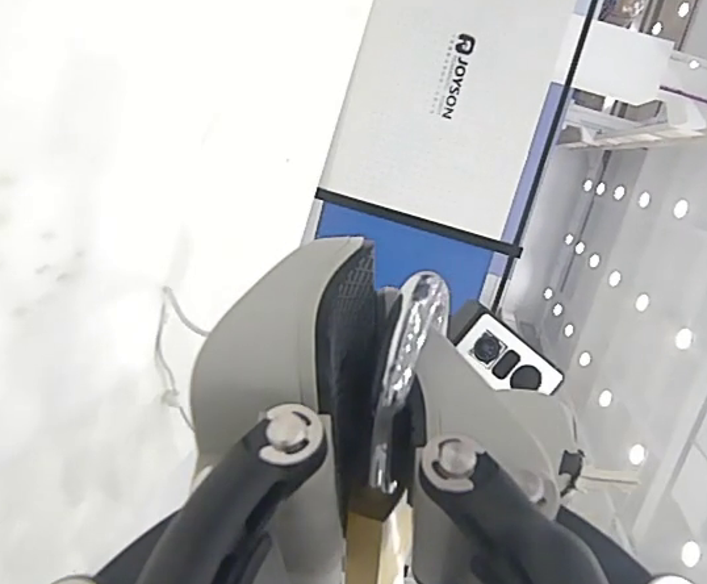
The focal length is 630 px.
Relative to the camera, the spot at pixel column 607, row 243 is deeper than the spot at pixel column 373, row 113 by 3.93 metres.
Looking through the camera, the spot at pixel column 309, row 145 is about 0.60 metres away.
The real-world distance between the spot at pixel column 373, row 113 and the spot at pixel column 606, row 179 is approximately 4.76 metres.
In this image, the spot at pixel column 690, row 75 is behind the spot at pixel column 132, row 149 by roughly 4.59 metres.
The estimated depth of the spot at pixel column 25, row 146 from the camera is 0.22 metres.
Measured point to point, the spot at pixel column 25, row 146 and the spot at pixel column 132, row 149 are 0.07 metres apart.
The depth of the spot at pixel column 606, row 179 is 6.61 metres.
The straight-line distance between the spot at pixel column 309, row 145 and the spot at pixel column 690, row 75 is 5.34 metres.
